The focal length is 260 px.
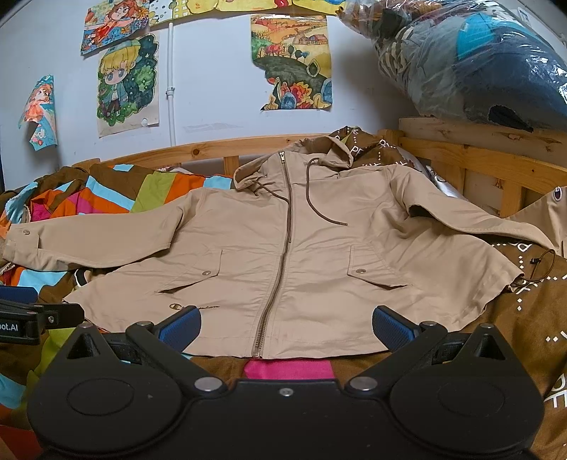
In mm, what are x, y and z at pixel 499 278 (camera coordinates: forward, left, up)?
(202, -215, -35)

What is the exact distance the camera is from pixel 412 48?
443mm

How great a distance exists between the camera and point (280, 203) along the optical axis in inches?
23.13

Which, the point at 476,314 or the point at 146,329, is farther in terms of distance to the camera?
the point at 476,314

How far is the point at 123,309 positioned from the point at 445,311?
400 mm

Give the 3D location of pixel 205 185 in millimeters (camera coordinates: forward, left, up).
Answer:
(709, 233, 166)

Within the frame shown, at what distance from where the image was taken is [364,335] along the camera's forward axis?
0.795 feet

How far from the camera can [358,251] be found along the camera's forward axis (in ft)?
1.404

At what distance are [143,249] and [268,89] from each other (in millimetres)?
630

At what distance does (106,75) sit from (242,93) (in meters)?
0.533

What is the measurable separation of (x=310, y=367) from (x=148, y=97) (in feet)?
3.010

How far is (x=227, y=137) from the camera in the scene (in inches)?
31.23

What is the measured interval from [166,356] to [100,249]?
481mm

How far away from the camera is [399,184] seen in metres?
0.472

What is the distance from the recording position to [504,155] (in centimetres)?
35.7

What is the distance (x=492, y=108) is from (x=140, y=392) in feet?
1.893

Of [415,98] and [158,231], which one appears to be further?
[415,98]

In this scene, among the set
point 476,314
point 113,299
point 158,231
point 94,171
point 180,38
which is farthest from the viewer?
point 180,38

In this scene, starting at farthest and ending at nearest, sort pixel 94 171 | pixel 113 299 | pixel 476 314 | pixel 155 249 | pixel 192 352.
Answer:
pixel 94 171 → pixel 155 249 → pixel 113 299 → pixel 192 352 → pixel 476 314

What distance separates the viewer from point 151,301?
13.02 inches

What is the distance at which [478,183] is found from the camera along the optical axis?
463mm

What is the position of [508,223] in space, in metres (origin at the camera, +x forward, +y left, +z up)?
(0.254, -0.288, 0.026)

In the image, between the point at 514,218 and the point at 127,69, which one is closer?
the point at 514,218
